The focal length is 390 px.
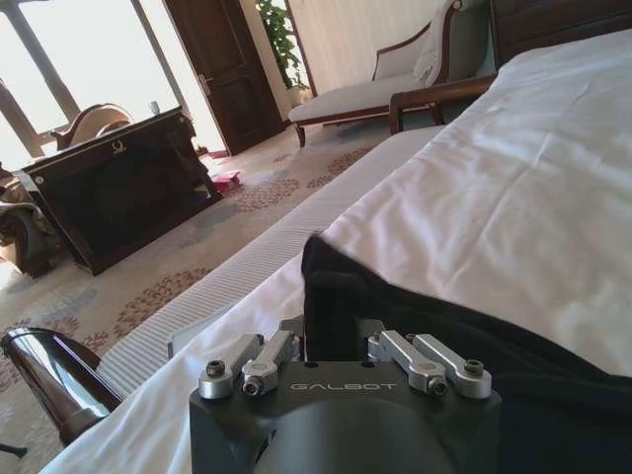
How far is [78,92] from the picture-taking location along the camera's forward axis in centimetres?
401.9

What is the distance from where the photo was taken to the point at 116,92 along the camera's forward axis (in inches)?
168.03

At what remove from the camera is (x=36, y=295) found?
2752mm

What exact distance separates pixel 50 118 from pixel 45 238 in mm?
1635

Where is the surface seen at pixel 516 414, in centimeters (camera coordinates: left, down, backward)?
(-13.9, 11.8, -25.9)

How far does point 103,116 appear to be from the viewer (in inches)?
148.71

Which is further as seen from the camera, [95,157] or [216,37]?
[216,37]

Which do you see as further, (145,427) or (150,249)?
(150,249)

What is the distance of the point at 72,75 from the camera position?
3.96 m

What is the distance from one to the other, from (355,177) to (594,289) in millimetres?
1027

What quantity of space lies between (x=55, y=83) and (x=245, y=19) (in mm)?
2249

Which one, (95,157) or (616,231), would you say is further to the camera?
(95,157)

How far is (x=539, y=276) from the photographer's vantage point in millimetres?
392

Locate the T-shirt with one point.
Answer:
[415, 316]

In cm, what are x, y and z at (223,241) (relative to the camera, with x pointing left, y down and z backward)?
(56.3, 1.2, -248.1)

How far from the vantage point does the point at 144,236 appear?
2956mm

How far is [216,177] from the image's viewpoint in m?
3.72

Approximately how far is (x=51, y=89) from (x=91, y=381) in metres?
4.46
